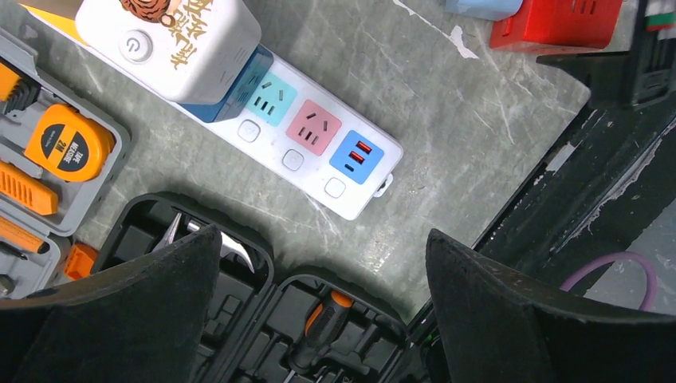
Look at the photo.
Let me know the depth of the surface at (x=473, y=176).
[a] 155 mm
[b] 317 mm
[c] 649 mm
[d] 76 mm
[b] 317 mm
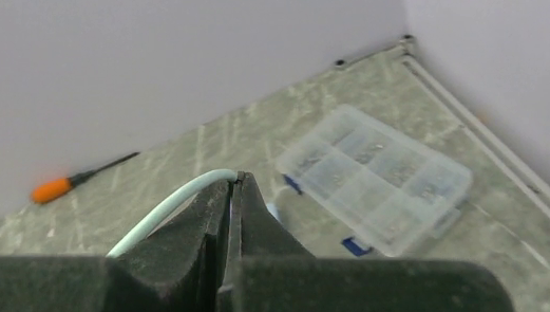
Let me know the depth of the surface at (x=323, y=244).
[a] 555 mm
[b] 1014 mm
[a] 555 mm
